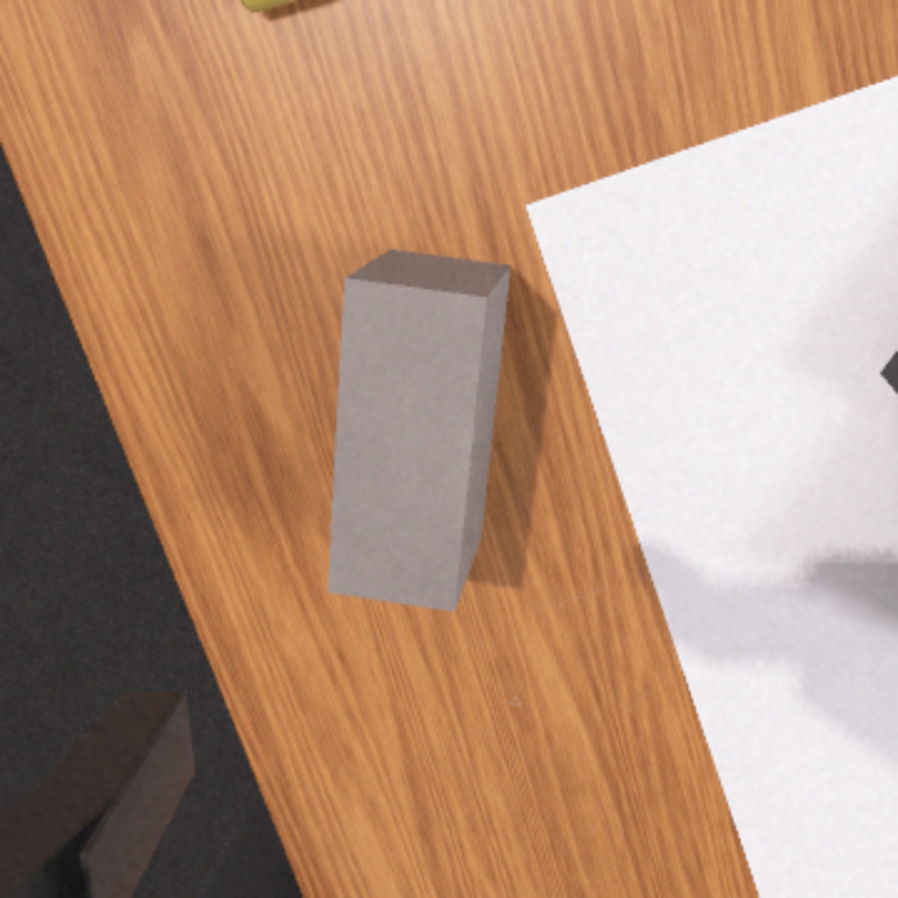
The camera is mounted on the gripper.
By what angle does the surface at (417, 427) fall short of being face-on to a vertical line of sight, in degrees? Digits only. 0
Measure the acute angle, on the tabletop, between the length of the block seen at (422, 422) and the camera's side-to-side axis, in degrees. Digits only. 85
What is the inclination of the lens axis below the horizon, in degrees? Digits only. 68
